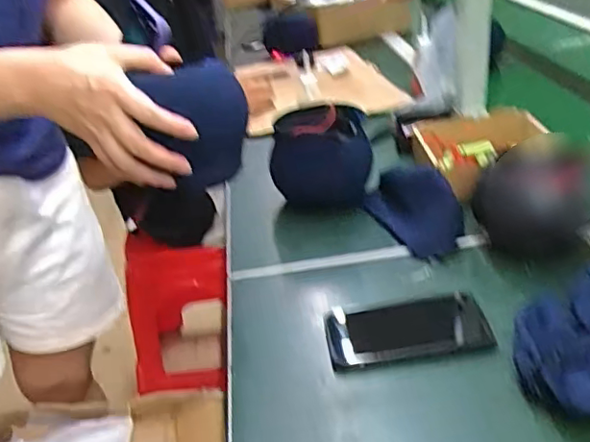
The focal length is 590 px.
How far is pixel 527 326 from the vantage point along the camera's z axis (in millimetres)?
525

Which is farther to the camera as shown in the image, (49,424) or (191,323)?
(191,323)

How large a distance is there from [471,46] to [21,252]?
2.728ft

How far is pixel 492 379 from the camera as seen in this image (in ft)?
1.61

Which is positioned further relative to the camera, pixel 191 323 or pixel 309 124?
pixel 191 323

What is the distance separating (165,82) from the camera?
534mm

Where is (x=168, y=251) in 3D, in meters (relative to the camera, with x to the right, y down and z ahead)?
(-0.285, 0.068, 1.335)

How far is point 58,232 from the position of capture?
2.673 ft

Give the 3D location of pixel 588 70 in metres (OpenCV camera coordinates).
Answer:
(0.699, -0.358, 1.411)

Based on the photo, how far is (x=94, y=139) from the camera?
20.51 inches

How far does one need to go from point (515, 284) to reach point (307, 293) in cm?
21.1

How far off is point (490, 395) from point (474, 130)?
1.560ft

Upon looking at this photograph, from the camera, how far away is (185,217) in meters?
1.28

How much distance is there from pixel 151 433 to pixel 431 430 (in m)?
0.58

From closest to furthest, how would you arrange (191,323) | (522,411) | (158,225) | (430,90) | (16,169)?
(522,411), (16,169), (430,90), (158,225), (191,323)

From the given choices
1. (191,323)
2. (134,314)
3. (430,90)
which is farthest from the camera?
(191,323)

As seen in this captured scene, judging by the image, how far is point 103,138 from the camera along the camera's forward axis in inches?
20.36

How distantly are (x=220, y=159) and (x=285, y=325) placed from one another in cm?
17.5

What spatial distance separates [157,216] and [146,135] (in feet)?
2.59

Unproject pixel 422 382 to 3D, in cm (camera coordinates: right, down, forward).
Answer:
(10.9, 13.8, 50.6)

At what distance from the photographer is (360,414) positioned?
1.605 ft

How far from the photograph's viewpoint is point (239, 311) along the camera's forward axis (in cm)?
61.5

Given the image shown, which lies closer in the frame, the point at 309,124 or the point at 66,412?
the point at 309,124
